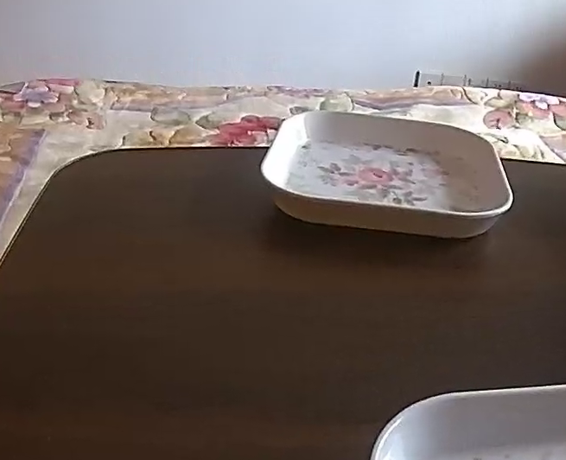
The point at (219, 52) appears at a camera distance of 208 centimetres.
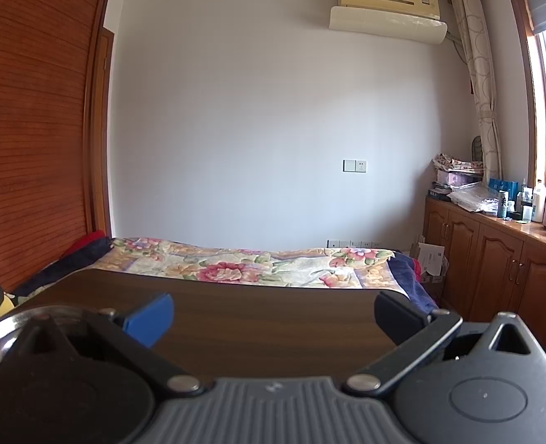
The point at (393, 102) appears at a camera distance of 201 centimetres.
